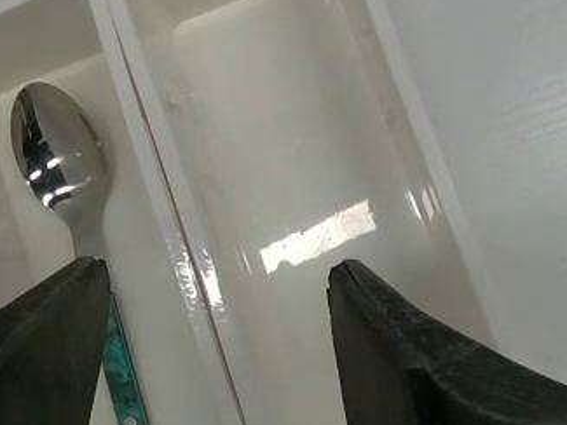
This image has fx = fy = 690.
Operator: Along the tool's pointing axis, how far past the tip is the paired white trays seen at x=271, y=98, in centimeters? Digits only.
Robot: 14.6
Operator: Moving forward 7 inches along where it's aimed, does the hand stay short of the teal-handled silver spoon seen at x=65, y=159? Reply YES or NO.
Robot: NO.
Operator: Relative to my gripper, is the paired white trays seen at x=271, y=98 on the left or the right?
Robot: right
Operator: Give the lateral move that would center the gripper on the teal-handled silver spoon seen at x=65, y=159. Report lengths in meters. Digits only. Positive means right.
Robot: -0.070
